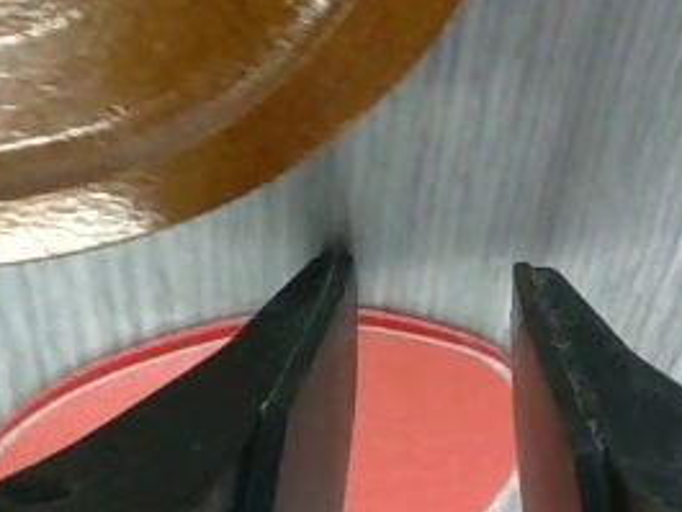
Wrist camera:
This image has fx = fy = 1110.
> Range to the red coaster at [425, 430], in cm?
around 18.0 centimeters
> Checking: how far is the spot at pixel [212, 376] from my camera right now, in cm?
around 10.2 centimeters
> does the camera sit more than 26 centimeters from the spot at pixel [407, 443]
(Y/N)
N
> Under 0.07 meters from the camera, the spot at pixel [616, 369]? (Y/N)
N
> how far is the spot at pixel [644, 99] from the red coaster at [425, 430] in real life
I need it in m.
around 0.070 meters
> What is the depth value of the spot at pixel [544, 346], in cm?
around 10.8 centimeters
